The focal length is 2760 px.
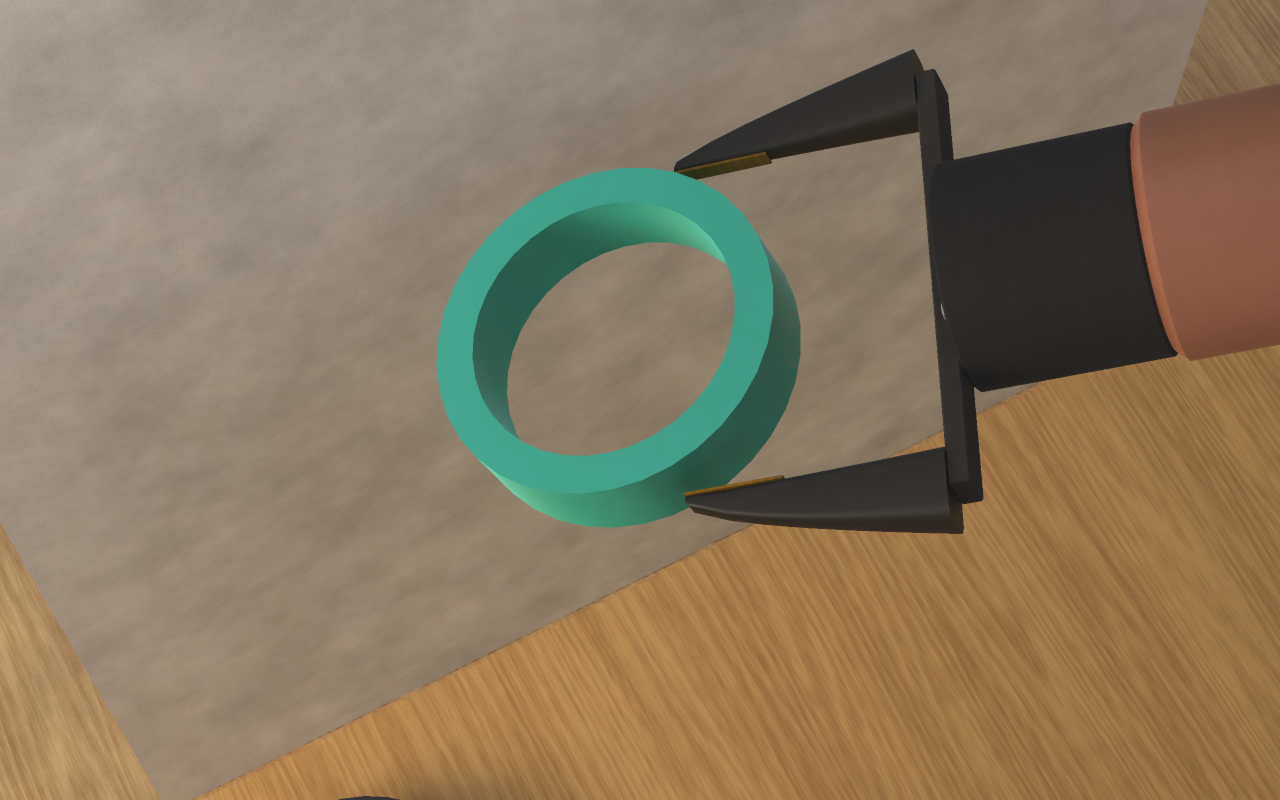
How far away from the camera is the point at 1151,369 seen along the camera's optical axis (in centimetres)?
110.5

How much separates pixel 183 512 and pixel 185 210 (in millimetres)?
276

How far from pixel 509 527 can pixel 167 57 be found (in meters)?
0.606

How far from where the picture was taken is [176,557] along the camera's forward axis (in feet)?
4.601

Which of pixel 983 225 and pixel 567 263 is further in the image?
pixel 567 263

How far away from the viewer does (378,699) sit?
1726 mm

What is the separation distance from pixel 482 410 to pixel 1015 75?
71.8 cm

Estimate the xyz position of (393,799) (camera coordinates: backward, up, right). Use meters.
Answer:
(-1.009, -0.146, -0.090)

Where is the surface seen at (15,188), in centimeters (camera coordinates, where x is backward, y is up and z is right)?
(-105.0, 8.1, -23.8)

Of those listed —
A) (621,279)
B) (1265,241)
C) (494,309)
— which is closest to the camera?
(1265,241)

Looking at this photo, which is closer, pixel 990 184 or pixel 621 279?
pixel 990 184

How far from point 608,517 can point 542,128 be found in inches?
19.59

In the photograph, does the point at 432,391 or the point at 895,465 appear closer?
the point at 895,465

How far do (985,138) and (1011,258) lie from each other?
2.542 ft

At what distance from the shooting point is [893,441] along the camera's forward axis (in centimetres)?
178.8

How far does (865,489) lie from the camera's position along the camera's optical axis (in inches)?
27.62

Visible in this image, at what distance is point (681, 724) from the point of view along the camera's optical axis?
41.15 inches

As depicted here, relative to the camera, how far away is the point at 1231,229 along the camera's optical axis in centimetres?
67.0

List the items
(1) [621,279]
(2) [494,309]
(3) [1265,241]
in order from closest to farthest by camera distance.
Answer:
(3) [1265,241] → (2) [494,309] → (1) [621,279]

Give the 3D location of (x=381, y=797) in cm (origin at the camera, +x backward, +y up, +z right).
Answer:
(-100.9, -14.6, -9.5)

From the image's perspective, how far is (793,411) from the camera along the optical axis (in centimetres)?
165.4

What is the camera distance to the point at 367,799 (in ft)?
3.310

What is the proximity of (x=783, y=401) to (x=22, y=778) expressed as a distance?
109.6 cm
